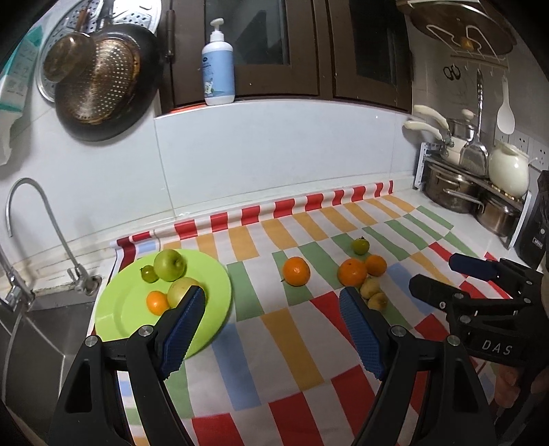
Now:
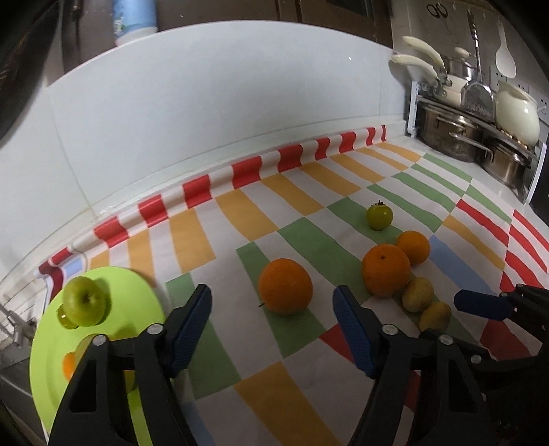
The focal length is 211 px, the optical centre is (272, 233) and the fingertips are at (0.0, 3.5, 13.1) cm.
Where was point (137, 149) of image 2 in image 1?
[216, 180]
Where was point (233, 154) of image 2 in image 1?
[277, 194]
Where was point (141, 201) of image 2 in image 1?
[212, 213]
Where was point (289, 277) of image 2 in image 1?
[297, 267]
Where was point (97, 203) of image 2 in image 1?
[178, 208]
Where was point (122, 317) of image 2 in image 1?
[195, 278]
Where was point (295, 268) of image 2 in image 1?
[302, 263]
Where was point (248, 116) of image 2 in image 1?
[290, 170]
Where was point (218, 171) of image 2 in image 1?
[266, 204]
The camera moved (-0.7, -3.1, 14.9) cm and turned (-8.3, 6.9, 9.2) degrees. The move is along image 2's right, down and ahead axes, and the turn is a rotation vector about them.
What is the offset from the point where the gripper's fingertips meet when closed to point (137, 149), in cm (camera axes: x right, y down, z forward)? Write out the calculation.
In image 1: (216, 180)
Lens distortion: too large to triangulate
Depth by eye ≈ 21.1 cm
Right of the camera ≈ -16.9 cm
Down from the camera ≈ -10.6 cm
From the fingertips = (right, down, depth) - fingertips = (-16.9, -10.6, 21.1) - (0.0, 3.5, 13.1) = (-16.9, -14.1, 8.0) cm
Is that point where the fingertips would close? no
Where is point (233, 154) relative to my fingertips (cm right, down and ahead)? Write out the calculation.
In image 1: (277, 194)
Lens distortion: small
Without the rotation = (277, 194) rotated by (8.3, -6.9, -9.2) degrees = (242, 163)
Parallax in x = 242 - 233 = 9 px, too small to triangulate
Depth by eye ≈ 28.4 cm
Right of the camera ≈ -5.6 cm
Down from the camera ≈ -11.3 cm
From the fingertips = (right, down, depth) - fingertips = (-5.6, -11.3, 28.4) - (0.0, 3.5, 13.1) = (-5.6, -14.8, 15.3) cm
Is that point where the fingertips would close? no
